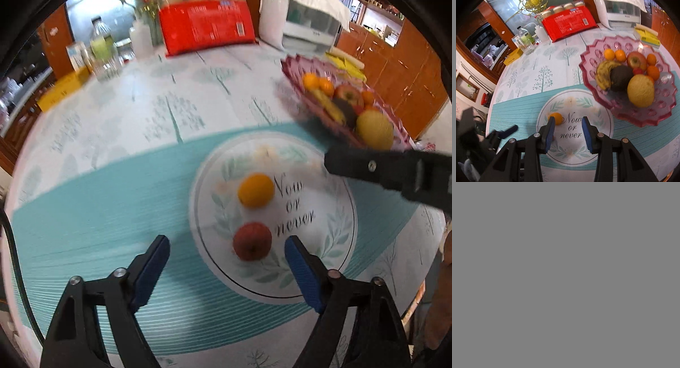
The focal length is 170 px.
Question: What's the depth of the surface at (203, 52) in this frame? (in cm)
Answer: 35.7 centimeters.

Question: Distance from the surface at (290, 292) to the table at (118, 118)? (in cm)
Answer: 33.3 centimeters.

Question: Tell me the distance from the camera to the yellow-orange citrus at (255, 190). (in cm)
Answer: 15.6 centimeters.

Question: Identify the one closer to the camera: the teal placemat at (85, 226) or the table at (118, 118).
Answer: The teal placemat.

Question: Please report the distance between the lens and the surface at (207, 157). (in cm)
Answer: 20.0 centimeters.

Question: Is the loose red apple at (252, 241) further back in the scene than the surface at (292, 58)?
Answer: No.

